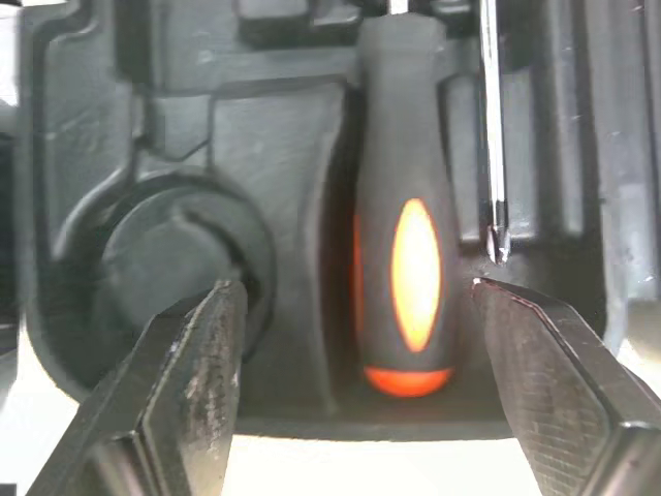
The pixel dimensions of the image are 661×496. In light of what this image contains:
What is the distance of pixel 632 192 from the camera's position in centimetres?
9.3

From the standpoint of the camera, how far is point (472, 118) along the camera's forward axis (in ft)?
0.35

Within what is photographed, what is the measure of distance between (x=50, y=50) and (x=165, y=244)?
61 mm

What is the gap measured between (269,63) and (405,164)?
5.3 centimetres

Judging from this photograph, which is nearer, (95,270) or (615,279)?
(615,279)

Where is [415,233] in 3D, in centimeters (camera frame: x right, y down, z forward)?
(2.0, -0.3, 9.7)

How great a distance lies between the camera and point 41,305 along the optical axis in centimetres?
10.1

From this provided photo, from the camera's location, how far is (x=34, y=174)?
0.11 metres

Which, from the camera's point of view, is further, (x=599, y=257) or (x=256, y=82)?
(x=256, y=82)

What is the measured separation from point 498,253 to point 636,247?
0.099 ft

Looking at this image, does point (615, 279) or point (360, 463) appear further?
point (360, 463)

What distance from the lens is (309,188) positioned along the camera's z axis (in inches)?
4.15

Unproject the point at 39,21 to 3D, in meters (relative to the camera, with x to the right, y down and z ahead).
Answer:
(-0.078, -0.060, 0.108)

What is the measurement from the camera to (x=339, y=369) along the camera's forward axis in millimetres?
101

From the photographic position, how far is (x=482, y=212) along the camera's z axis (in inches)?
4.13

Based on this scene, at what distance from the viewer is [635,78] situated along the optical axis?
0.10 metres

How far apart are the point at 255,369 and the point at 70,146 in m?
0.08

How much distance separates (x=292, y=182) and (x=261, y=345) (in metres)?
0.04

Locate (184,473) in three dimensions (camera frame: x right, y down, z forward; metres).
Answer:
(-0.022, 0.034, 0.061)

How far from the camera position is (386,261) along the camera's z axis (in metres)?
0.10

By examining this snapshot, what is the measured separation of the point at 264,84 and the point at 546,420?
10.3cm
